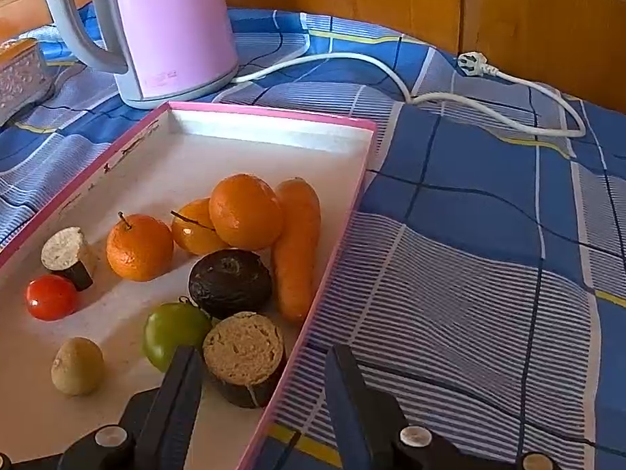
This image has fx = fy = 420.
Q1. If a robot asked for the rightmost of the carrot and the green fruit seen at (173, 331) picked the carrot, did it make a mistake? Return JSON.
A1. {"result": "no"}

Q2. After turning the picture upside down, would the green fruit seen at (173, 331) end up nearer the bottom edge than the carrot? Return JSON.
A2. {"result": "no"}

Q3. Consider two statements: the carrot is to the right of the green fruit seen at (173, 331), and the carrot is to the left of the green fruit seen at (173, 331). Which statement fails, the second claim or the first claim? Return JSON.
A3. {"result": "the second claim"}

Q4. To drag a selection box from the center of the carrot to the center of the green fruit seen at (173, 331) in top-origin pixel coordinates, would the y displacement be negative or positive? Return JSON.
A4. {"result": "positive"}

